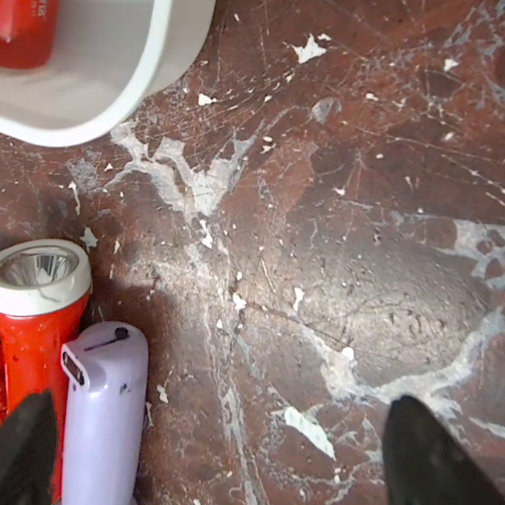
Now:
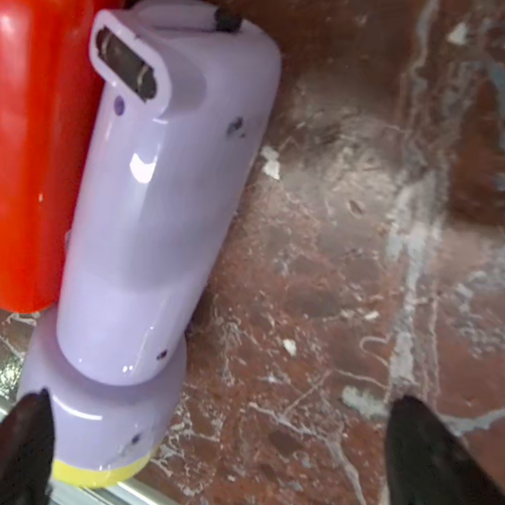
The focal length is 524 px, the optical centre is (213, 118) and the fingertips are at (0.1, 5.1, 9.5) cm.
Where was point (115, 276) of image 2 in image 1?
[84, 470]
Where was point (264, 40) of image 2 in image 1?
[140, 337]
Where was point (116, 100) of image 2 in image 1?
[73, 384]
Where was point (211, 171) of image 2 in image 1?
[116, 412]
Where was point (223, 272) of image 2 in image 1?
[154, 462]
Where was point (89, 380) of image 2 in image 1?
out of view
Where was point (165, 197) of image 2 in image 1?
[98, 429]
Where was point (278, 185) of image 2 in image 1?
[168, 406]
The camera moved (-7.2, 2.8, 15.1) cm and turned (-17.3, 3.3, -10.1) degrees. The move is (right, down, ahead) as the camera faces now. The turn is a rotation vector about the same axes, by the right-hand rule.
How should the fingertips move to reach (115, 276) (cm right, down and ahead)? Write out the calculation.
Same point in image 1: (84, 470)
Lens distortion: small
Without the rotation = (84, 470) rotated by (17.3, -3.3, 10.1) degrees = (30, 253)
Shift in x = 30 − 115 = -85 px
Pixels from centre = 30 − 213 = -183 px
Depth = (focal length × move right − pixels from centre × move ahead) ÷ shift = (524 × (-7.2) − (-183) × 15.1) ÷ (-85) = (-3772.8 − (-2763.3)) ÷ (-85) = -1009.5 ÷ (-85) = 11.9 cm
Right of the camera ≈ -2.2 cm
Down from the camera ≈ 3.4 cm
Offset = (right, down, depth) − fingertips = (-2.2, 3.4, 11.9) − (0.1, 5.1, 9.5) = (-2.3, -1.7, 2.4) cm
Would the fingertips close on that exact spot? no
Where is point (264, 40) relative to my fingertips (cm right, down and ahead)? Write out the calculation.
Same point in image 1: (140, 337)
Lens distortion: small
Without the rotation = (140, 337) rotated by (17.3, -3.3, 10.1) degrees = (93, 152)
Shift in x = 93 − 264 = -171 px
Pixels from centre = 93 − 213 = -120 px
Depth = (focal length × move right − pixels from centre × move ahead) ÷ shift = (524 × (-7.2) − (-120) × 15.1) ÷ (-171) = (-3772.8 − (-1812)) ÷ (-171) = -1960.8 ÷ (-171) = 11.5 cm
Right of the camera = (x − centre x) × depth ÷ focal length = (264 − 213) × 11.5 ÷ 524 = 1.1 cm
Down from the camera = (y − centre y) × depth ÷ focal length = (40 − 118) × 11.5 ÷ 524 = -1.7 cm
Offset = (right, down, depth) − fingertips = (1.1, -1.7, 11.5) − (0.1, 5.1, 9.5) = (1.0, -6.8, 2.0) cm
Would the fingertips close on that exact spot? no
